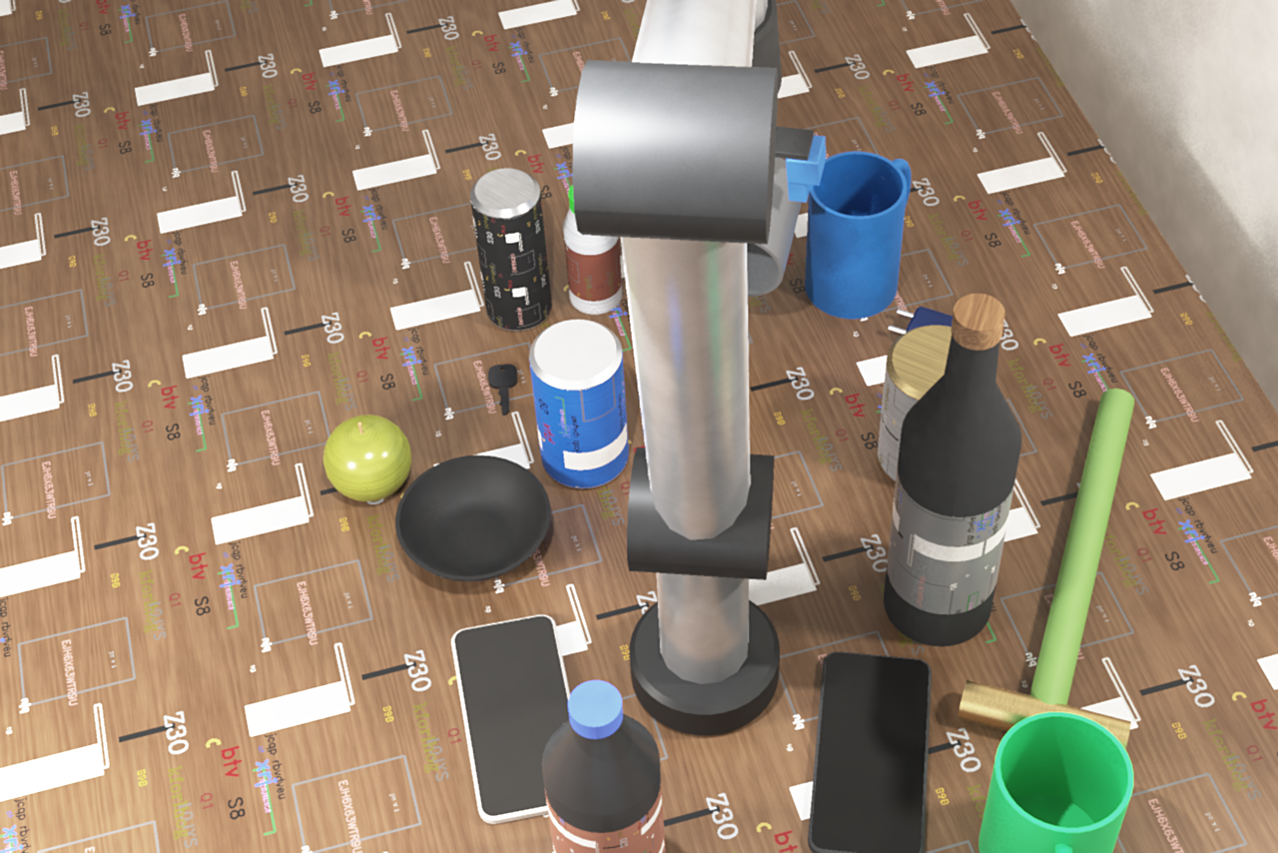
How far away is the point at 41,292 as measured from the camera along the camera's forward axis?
1605 millimetres

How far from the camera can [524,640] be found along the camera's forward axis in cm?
136.2

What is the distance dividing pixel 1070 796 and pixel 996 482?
0.22 metres

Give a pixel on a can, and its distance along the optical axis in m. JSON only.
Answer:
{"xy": [580, 403], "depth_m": 1.374}

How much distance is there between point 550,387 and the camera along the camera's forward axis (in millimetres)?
1368

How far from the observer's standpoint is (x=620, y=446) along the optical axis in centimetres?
143.7

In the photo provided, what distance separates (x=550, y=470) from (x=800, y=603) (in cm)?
21.4

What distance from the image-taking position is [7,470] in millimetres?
1486

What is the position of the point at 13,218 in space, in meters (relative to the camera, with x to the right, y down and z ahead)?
(-0.533, -0.177, 1.662)

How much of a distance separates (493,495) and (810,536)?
0.23 m

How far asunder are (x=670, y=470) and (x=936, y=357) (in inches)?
13.74

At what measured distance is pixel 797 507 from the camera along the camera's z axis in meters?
1.44

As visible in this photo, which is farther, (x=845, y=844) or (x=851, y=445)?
(x=851, y=445)

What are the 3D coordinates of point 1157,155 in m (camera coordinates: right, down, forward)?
(0.469, -0.245, 1.765)

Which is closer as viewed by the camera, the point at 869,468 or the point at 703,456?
the point at 703,456

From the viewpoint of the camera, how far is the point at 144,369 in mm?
1547

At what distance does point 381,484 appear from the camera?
1.42 meters

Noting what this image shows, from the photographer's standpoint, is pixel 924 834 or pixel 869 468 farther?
pixel 869 468
